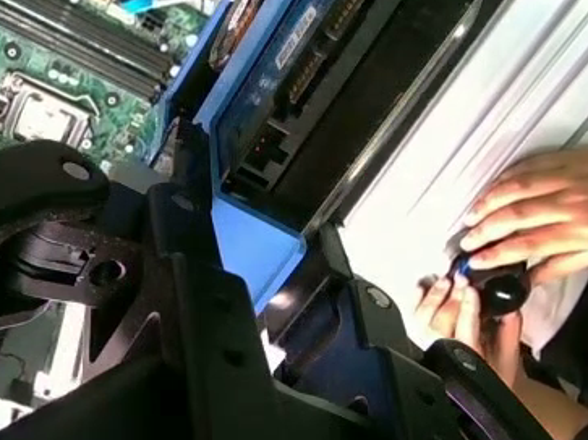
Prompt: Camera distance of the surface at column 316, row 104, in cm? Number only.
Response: 14

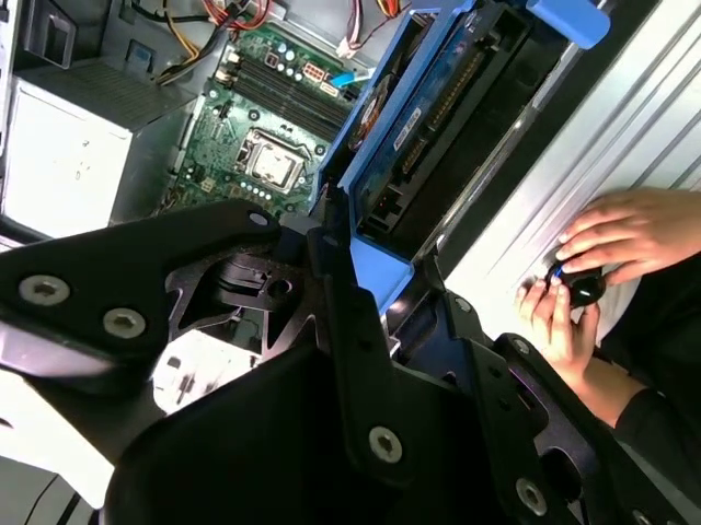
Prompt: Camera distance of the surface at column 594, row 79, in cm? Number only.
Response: 27

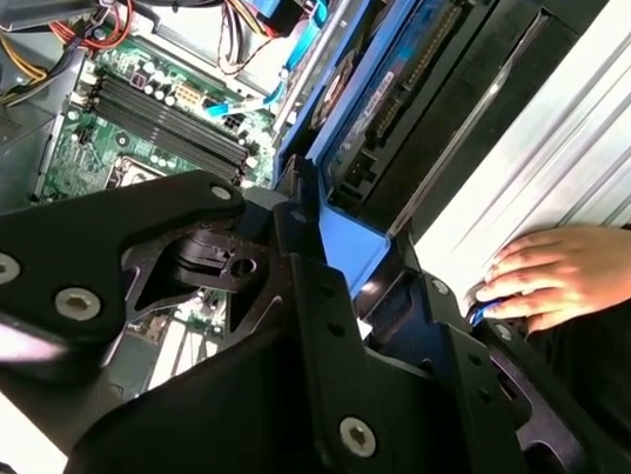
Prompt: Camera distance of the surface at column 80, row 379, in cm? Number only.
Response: 7

